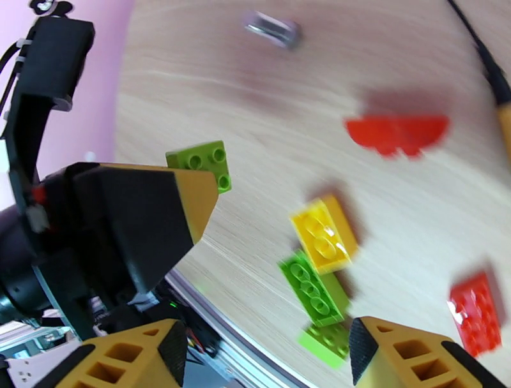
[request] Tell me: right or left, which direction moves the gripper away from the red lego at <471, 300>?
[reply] Left
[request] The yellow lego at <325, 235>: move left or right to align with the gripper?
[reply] Left
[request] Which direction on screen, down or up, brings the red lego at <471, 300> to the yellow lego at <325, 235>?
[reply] Up
